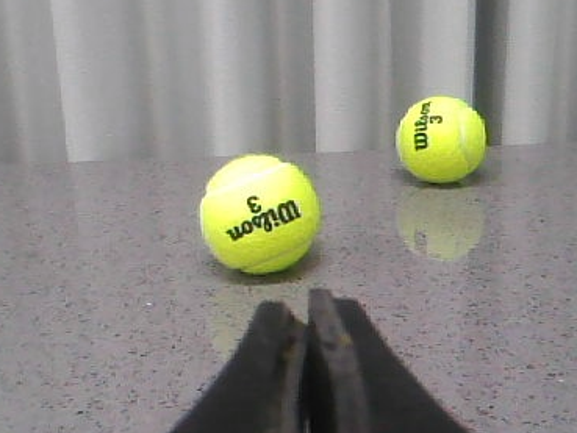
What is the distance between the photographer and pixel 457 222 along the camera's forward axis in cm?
51.4

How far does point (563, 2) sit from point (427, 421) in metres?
0.688

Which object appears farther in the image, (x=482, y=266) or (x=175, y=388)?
(x=482, y=266)

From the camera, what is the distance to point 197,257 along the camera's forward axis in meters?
0.477

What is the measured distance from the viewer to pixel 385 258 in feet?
1.509

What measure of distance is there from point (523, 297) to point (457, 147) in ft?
0.620

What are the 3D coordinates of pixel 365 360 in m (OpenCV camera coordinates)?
(0.010, 0.018, 0.099)

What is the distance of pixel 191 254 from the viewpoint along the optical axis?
1.587 ft

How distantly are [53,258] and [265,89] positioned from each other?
1.006 feet

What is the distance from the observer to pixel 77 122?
70.7cm

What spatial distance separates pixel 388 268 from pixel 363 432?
370mm

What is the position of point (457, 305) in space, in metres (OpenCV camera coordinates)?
(0.087, 0.046, 0.397)

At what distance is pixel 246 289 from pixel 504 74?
398 millimetres

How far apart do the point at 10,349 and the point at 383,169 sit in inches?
14.31

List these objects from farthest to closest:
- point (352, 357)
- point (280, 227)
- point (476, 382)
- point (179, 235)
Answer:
point (179, 235)
point (280, 227)
point (476, 382)
point (352, 357)

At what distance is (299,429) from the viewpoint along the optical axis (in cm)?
10.0

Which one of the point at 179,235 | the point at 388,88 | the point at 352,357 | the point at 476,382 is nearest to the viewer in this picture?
the point at 352,357

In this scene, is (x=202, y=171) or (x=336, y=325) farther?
(x=202, y=171)

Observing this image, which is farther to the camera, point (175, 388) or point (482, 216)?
point (482, 216)

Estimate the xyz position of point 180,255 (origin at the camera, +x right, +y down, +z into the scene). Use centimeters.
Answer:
(-6.7, 2.4, 48.2)

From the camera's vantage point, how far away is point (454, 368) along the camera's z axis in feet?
1.111

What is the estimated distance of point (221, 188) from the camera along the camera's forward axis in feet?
1.400

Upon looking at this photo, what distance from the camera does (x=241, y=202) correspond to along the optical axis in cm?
41.6
